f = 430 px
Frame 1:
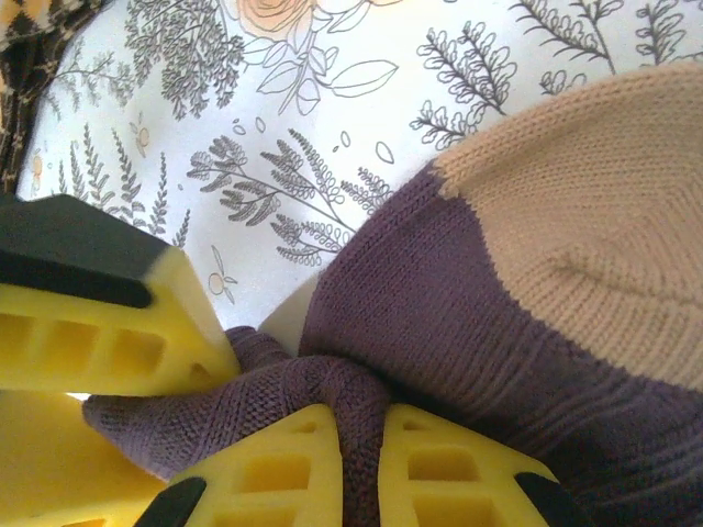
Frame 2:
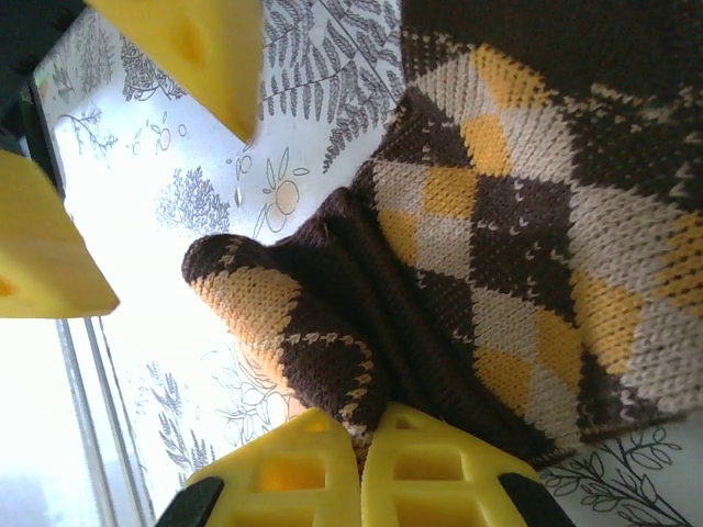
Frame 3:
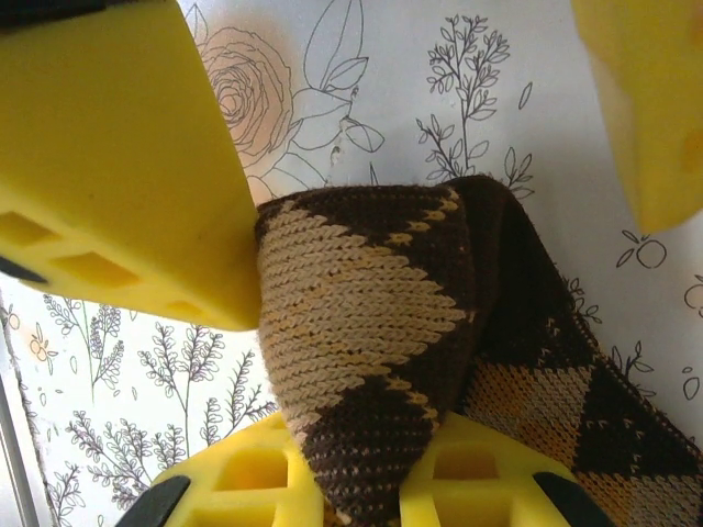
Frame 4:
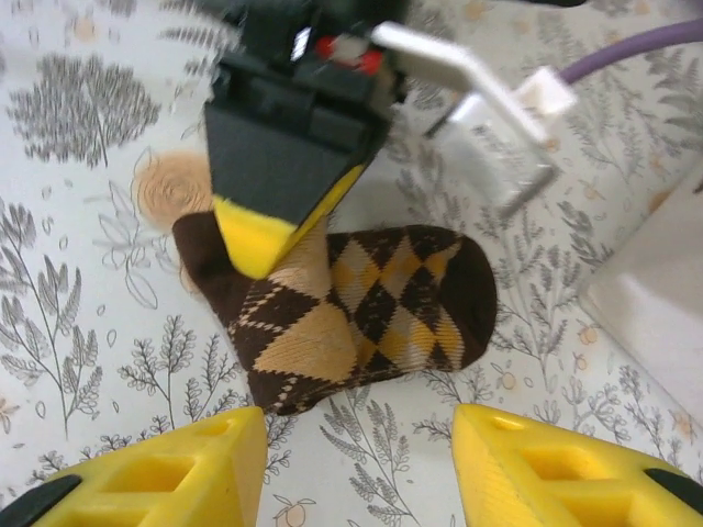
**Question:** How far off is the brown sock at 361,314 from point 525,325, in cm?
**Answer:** 10.9 centimeters

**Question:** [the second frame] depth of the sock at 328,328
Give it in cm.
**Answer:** 8.2 centimeters

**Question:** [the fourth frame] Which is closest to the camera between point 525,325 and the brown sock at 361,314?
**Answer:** the brown sock at 361,314

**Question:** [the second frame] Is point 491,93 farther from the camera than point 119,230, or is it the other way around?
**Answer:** point 119,230

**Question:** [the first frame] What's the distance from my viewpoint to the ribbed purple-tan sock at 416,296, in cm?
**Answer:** 8.2 centimeters

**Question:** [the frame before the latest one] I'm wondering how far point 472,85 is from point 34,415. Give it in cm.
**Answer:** 19.0 centimeters

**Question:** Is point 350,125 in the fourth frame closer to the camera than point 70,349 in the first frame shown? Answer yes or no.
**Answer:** no

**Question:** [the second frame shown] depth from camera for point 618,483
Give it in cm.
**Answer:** 7.9 centimeters

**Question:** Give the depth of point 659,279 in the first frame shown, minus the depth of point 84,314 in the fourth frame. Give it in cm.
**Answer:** -12.5 centimeters

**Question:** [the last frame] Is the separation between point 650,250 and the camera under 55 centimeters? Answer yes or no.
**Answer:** yes

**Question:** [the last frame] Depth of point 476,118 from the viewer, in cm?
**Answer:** 13.7 centimeters

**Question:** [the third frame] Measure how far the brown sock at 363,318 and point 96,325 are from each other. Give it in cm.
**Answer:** 12.1 centimeters

